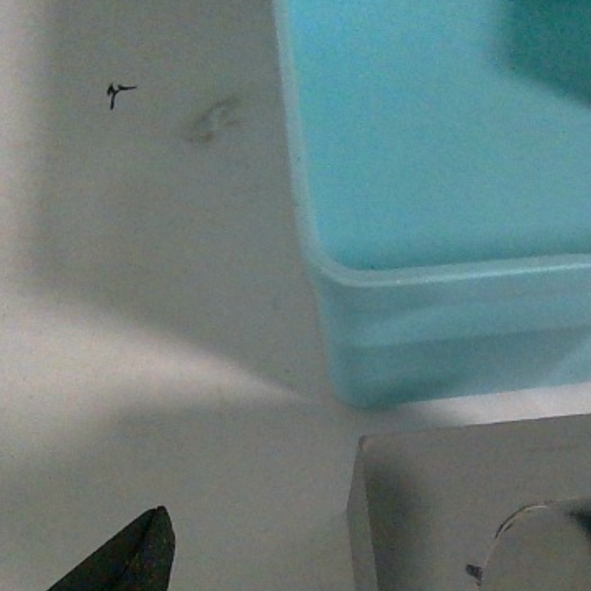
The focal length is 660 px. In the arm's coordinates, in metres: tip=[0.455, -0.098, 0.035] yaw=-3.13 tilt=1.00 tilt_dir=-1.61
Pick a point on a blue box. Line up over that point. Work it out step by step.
Blue box: pixel (509, 228)
Going straight down, the gripper lands at: (390, 566)
Error right in the image ≈ 0.059 m
Error up in the image ≈ 0.150 m
Image right, in the arm's axes = (cos(yaw), sin(yaw)) = (cos(-3.13), sin(-3.13)) = (-1.000, -0.012)
Image up, in the arm's axes = (-sin(yaw), cos(yaw)) = (0.012, -1.000)
Move = error right * image right + error up * image up = 0.059 * (-1.000, -0.012) + 0.150 * (0.012, -1.000) = (-0.057, -0.151) m
Target = tip + move = (0.455, -0.098) + (-0.057, -0.151) = (0.398, -0.249) m
Distance to move = sqrt((-0.057)^2 + (-0.151)^2) = 0.161 m
Lined up to begin with (within 0.02 m)? 0.161 >= 0.02, so no
